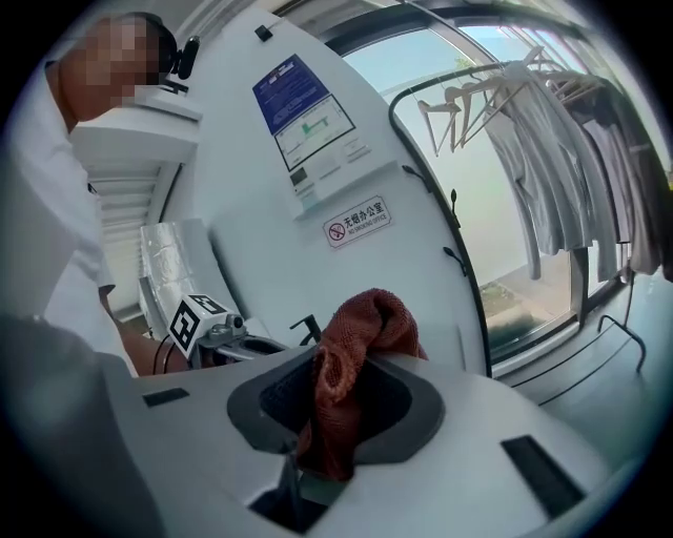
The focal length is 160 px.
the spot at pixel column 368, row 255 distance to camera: 57.4 centimeters
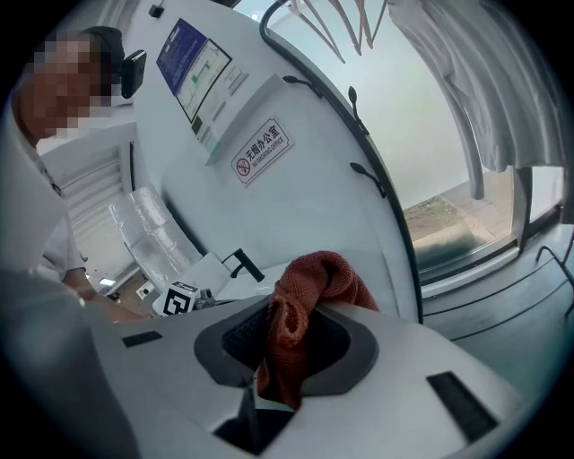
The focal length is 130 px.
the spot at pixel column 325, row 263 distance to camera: 9.5 centimeters
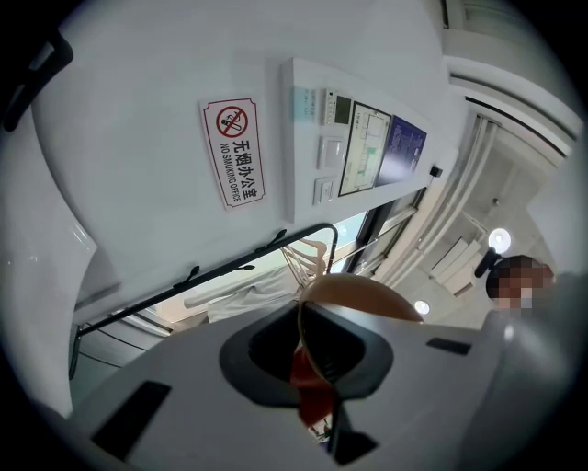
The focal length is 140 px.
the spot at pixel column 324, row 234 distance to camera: 63.9 centimeters
